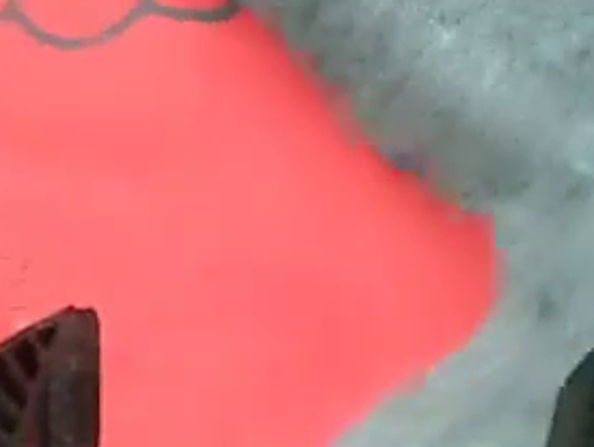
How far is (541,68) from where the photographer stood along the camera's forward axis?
19.4 centimetres

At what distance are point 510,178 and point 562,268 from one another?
0.076ft

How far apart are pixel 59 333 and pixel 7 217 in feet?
0.26

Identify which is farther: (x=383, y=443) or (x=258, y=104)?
(x=383, y=443)

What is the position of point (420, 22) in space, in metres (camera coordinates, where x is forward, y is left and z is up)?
(0.189, -0.023, 0.038)

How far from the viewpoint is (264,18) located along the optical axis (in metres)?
0.19

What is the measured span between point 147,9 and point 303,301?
0.07 meters

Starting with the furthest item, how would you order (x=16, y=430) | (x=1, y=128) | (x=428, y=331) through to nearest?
1. (x=428, y=331)
2. (x=1, y=128)
3. (x=16, y=430)

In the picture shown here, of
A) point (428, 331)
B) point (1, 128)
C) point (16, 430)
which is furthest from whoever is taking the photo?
point (428, 331)

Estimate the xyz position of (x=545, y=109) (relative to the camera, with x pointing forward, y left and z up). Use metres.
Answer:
(0.197, -0.048, 0.023)

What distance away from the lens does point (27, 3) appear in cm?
17.8

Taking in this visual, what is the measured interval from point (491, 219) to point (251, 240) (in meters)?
0.05

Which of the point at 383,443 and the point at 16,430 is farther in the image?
the point at 383,443

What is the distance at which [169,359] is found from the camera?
0.21m

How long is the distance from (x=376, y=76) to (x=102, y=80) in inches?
2.10

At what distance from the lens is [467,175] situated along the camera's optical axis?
0.660 feet

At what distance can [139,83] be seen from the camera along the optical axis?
0.609 feet

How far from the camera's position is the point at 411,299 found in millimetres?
207

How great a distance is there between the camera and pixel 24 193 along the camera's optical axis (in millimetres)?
192

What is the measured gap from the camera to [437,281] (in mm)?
206

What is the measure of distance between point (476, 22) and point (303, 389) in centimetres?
8.4

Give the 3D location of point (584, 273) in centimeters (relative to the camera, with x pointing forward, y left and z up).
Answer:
(21.1, -5.8, -1.0)
